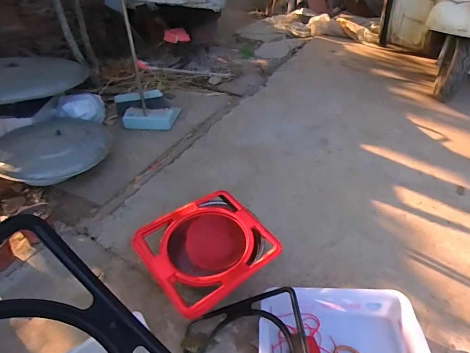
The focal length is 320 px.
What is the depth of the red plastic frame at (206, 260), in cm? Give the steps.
Opposite edges: (157, 284), (248, 210)
Real span ≈ 35.6 cm
Span in pixels = √((248 - 157)² + (284 - 210)²) = 117 px
Depth = focal length · real span / span in pixels = 320 · 35.6 / 117 = 97.4 cm
